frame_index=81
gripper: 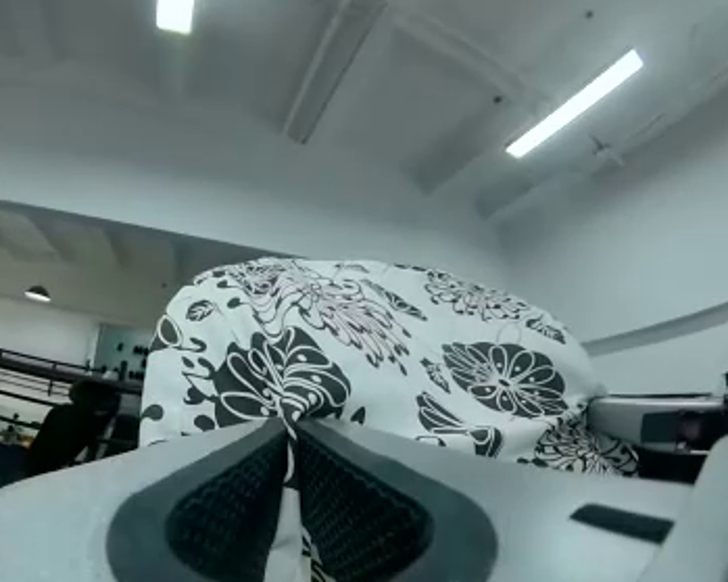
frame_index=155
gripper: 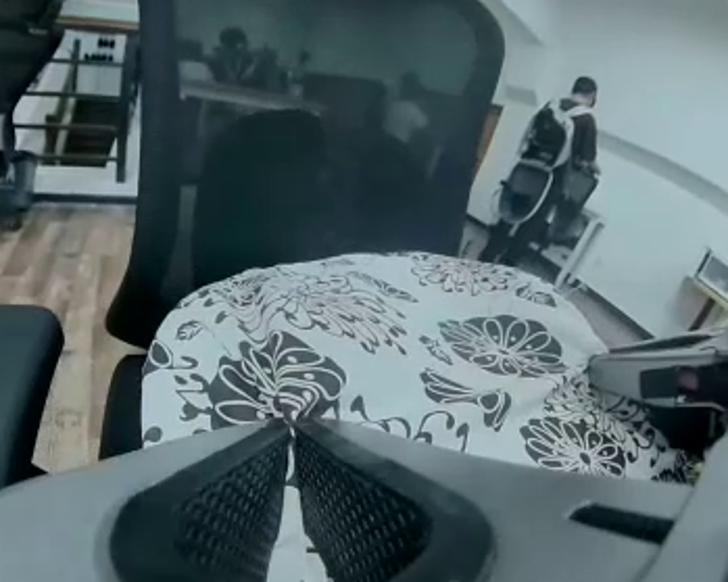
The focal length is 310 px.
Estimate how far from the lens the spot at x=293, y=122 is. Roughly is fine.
1 ft.

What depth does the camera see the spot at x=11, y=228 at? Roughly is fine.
3 ft.

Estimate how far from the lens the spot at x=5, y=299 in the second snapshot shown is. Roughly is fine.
2 ft.

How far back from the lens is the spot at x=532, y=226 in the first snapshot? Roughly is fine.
11 ft.

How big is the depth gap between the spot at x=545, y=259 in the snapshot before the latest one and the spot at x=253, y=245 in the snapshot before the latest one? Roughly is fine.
4 ft.

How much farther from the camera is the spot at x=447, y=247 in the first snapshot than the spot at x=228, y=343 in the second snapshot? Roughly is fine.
10 ft.

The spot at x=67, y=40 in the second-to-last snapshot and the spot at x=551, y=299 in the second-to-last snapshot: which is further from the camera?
The spot at x=551, y=299 in the second-to-last snapshot.

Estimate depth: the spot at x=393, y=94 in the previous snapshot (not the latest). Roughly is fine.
8 ft.

